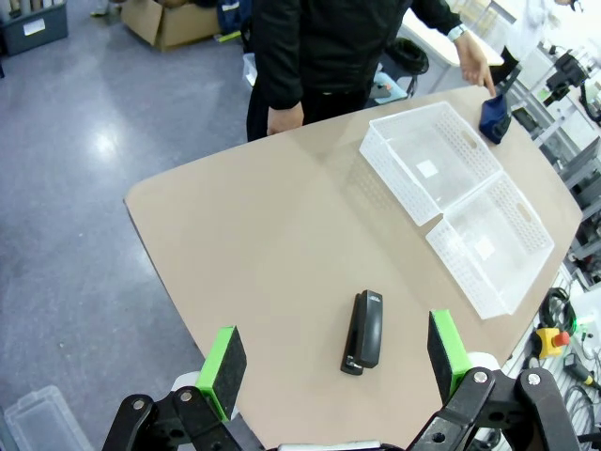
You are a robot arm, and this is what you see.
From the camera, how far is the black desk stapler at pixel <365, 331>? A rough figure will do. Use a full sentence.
The distance from the camera to the black desk stapler at pixel <365, 331> is 43 cm.
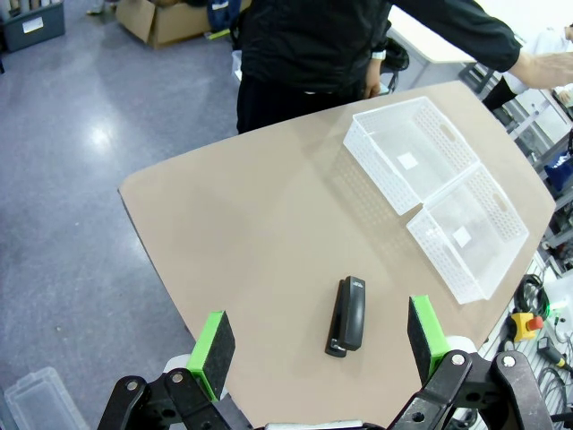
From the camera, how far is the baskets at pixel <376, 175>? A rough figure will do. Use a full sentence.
The distance from the camera to the baskets at pixel <376, 175> is 61 cm.
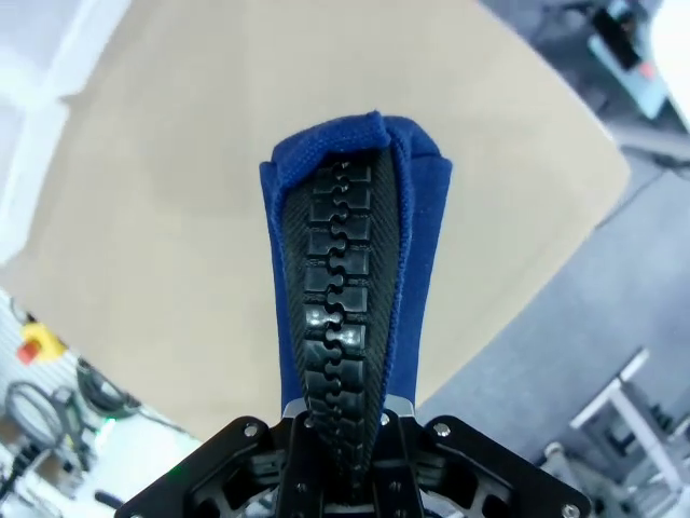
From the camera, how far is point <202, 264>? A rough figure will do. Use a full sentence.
The distance from the camera to point <202, 264> is 38 cm.
